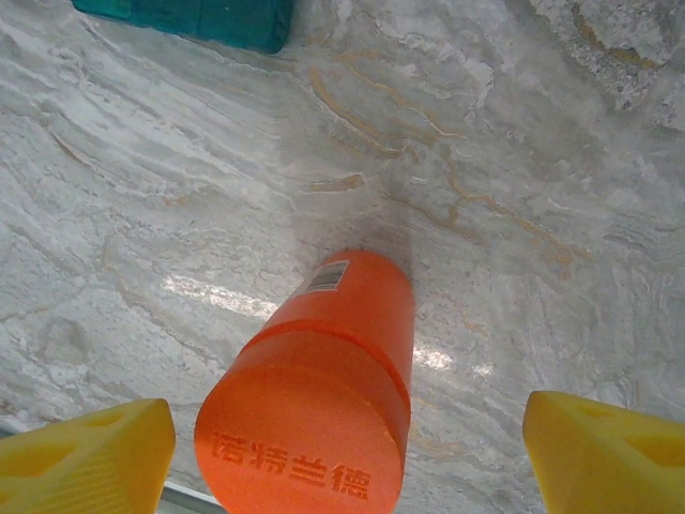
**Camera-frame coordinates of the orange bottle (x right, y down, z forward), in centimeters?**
-0.9, 3.7, 9.2

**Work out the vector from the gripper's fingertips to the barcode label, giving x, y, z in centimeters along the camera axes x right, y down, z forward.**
-0.7, -2.8, 5.3

